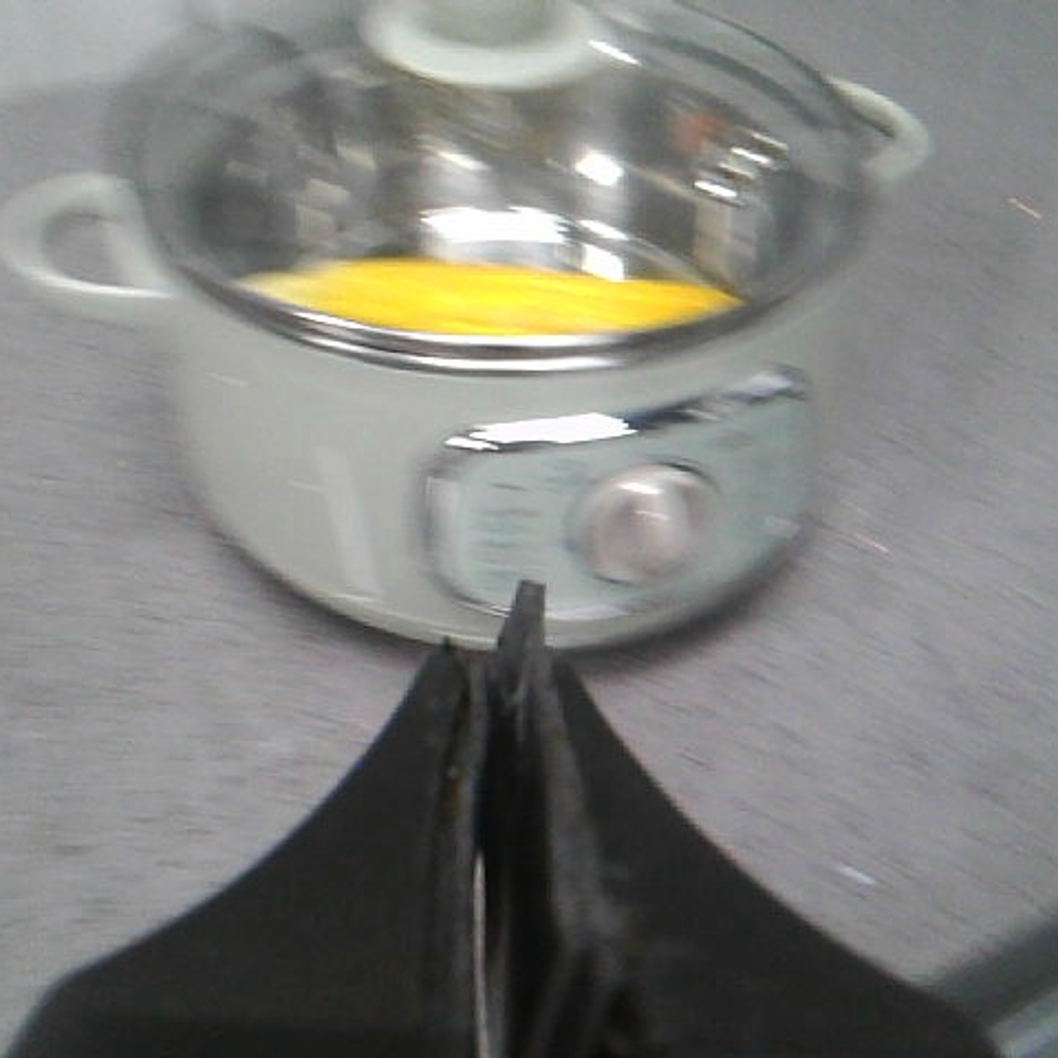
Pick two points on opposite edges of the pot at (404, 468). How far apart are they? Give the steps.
Physical size ≈ 22.8 cm
Opposite edges: (109, 174), (822, 412)
Apparent size = √((822 - 109)² + (412 - 174)²) = 752 px
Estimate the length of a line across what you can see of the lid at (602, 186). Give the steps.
Physical size ≈ 22.0 cm
Opposite edges: (135, 186), (865, 186)
Apparent size = 865 - 135 = 730 px
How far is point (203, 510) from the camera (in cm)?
42.3
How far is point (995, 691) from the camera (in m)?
0.360
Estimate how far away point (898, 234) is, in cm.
56.1
